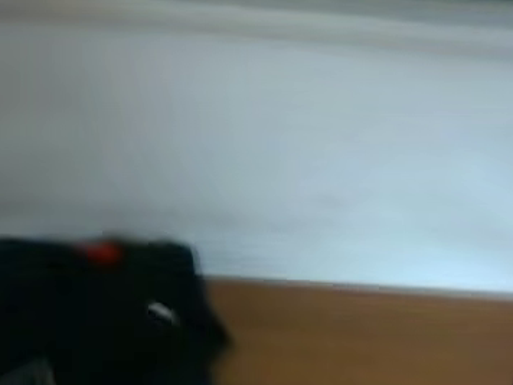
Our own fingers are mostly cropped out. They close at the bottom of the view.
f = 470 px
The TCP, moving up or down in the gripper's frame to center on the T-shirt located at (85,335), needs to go 23.4 centimetres down.
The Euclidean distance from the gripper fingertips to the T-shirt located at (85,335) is 42.4 centimetres.
